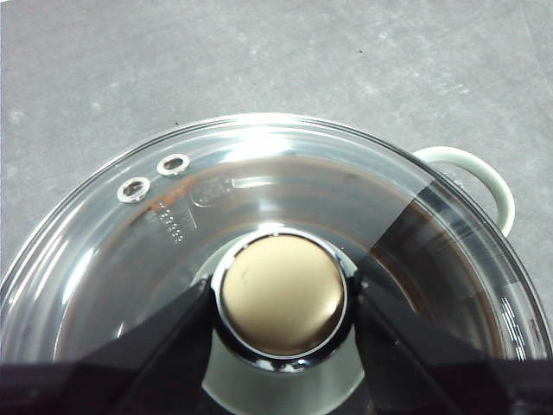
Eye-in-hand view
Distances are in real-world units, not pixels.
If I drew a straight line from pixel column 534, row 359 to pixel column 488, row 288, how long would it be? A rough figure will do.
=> I get 0.13 m.
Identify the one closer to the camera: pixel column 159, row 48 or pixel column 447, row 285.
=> Pixel column 447, row 285, by the look of it.
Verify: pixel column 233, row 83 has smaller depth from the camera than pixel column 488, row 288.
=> no
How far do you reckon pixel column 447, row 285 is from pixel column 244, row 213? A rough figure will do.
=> approx 0.10 m
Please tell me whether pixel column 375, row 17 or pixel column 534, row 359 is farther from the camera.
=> Pixel column 375, row 17 is the more distant one.
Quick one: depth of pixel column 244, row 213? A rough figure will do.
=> 0.19 m from the camera.
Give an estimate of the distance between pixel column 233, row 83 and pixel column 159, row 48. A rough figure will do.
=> It comes to 0.10 m.
